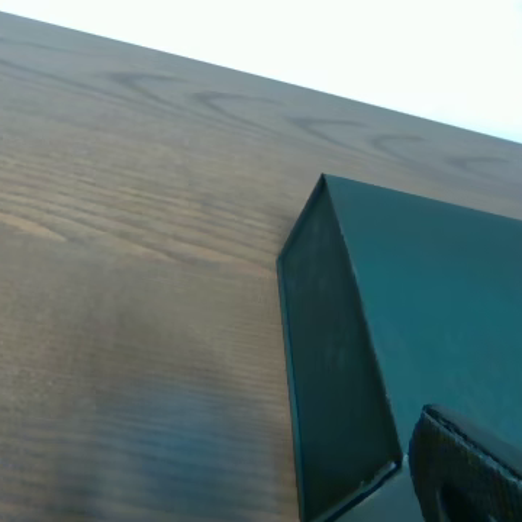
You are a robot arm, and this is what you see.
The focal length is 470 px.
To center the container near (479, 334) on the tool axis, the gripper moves 5.2 inches to the right and 2.0 inches down.
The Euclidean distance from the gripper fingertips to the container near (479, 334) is 7.0 inches.
